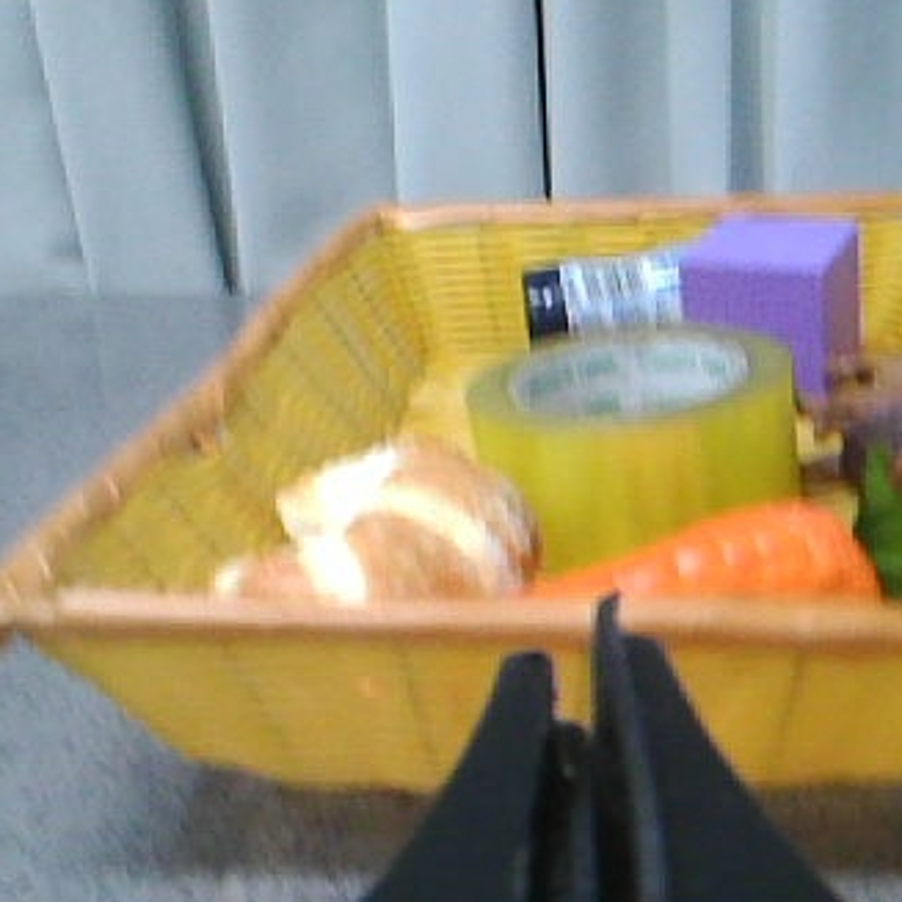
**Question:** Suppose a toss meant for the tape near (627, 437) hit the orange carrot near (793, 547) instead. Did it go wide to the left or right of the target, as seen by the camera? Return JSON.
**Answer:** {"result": "right"}

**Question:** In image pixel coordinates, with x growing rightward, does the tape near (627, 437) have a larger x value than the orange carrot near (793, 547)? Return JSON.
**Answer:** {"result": "no"}

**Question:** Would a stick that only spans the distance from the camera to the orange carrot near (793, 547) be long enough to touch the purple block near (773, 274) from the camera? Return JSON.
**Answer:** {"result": "no"}

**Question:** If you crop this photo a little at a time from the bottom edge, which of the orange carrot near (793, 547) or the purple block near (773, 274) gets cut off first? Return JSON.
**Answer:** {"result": "the orange carrot"}

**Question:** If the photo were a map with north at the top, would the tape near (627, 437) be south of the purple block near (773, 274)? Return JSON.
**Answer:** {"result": "yes"}

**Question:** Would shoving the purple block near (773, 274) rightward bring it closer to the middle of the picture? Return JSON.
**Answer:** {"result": "no"}

